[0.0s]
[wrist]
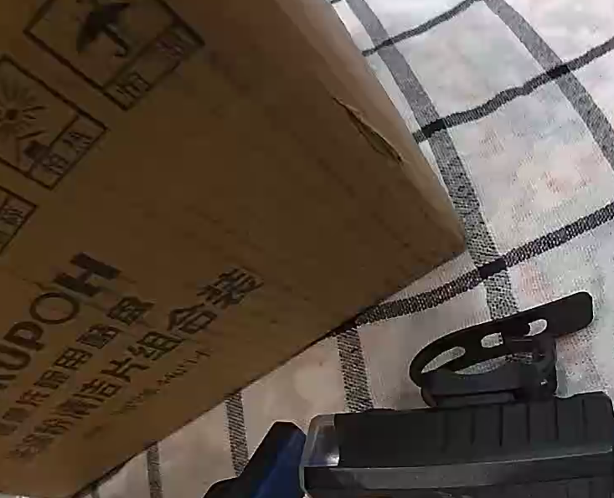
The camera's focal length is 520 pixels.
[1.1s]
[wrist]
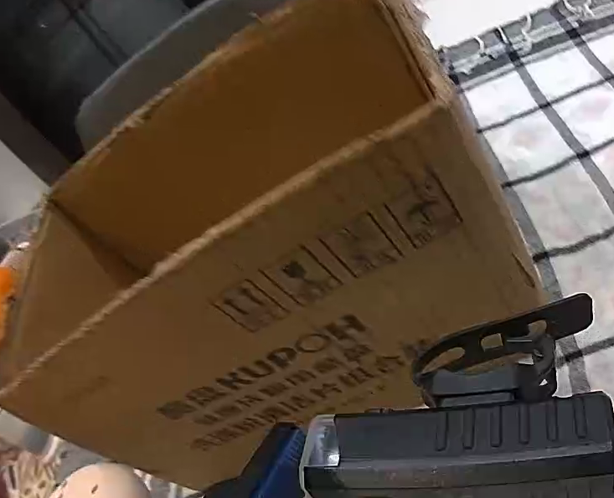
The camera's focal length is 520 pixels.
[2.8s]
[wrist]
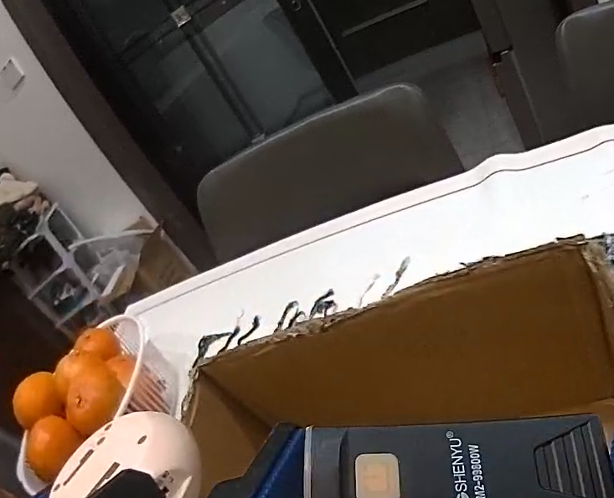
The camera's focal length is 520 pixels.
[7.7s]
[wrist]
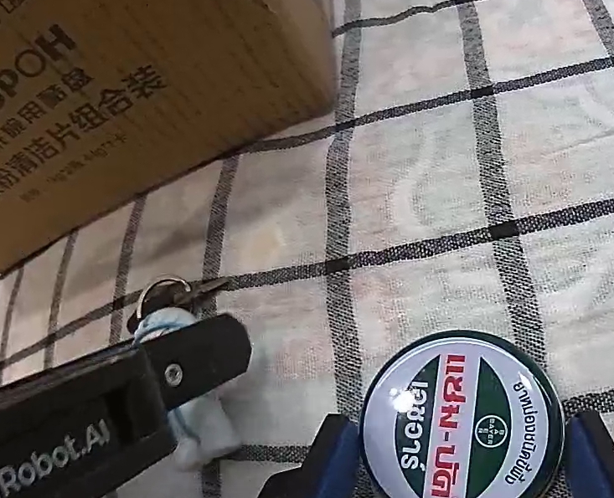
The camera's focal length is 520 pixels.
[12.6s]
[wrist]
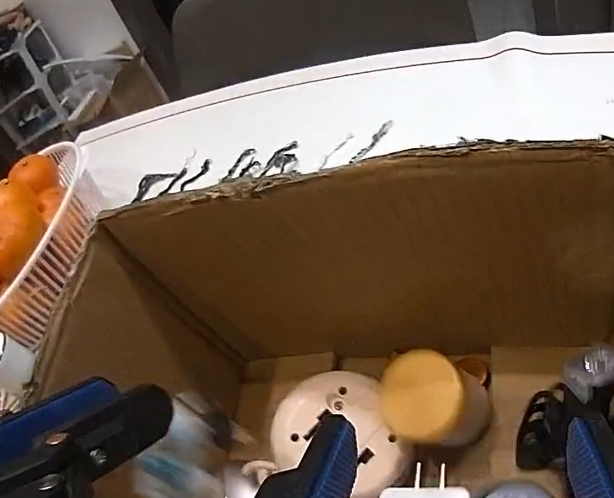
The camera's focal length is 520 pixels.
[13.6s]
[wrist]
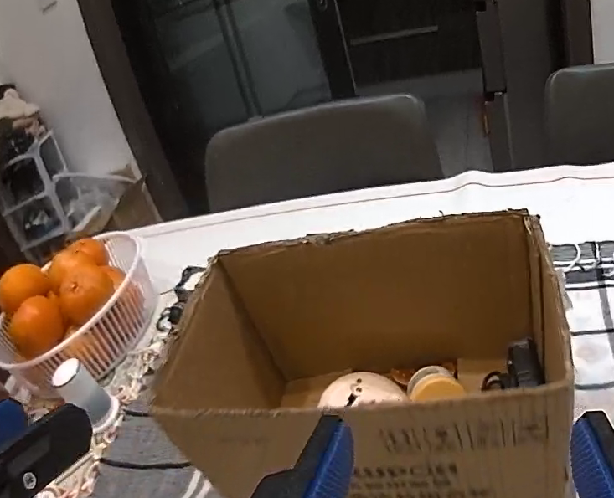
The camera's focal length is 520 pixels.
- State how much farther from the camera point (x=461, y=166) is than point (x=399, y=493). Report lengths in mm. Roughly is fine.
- 1915 mm
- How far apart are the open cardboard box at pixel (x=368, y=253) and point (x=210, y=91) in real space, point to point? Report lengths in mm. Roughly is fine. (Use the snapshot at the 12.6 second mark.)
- 504 mm
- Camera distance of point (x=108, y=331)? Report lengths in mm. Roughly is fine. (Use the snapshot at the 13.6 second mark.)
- 571 mm
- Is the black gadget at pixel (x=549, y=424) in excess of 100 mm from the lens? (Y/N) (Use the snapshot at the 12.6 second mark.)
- Y
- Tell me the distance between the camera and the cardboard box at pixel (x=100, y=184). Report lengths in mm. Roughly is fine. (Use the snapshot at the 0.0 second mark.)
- 91 mm
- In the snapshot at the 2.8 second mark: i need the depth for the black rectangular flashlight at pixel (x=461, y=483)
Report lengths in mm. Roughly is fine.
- 90 mm
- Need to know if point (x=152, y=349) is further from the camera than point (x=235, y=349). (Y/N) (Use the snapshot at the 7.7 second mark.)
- N
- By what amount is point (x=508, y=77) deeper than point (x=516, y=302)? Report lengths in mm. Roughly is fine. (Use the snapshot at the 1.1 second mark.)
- 171 mm
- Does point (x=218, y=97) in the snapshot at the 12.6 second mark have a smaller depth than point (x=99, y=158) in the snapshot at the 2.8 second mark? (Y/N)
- Y
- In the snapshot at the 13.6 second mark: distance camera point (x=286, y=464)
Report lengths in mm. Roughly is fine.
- 278 mm
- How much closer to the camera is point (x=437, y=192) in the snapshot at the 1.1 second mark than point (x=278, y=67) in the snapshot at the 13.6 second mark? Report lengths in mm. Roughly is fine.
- 1509 mm
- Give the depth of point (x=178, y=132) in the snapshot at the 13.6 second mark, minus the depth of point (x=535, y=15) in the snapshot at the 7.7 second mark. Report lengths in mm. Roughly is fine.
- 1727 mm
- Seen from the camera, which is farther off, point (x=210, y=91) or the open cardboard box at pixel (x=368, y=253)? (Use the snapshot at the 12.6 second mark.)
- point (x=210, y=91)
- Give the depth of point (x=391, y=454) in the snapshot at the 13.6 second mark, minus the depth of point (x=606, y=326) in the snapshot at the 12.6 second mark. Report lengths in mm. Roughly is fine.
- 33 mm
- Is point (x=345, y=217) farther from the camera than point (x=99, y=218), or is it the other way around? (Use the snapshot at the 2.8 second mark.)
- point (x=99, y=218)
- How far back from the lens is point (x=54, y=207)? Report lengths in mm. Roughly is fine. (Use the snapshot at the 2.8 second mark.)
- 1795 mm
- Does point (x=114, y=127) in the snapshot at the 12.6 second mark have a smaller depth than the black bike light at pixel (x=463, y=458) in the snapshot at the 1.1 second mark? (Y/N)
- N
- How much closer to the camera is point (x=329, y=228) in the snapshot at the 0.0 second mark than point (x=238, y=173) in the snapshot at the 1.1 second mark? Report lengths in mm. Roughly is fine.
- 185 mm
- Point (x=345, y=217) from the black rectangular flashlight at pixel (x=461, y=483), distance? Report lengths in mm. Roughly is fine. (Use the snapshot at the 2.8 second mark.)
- 575 mm
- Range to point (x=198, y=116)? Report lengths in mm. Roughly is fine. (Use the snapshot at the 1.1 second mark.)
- 279 mm
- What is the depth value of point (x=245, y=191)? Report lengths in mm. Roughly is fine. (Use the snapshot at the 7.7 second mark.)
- 201 mm
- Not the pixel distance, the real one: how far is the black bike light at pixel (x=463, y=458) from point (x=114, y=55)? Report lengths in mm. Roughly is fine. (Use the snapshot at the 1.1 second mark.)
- 1728 mm
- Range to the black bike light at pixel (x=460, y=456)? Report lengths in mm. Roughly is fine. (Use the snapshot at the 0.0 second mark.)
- 99 mm
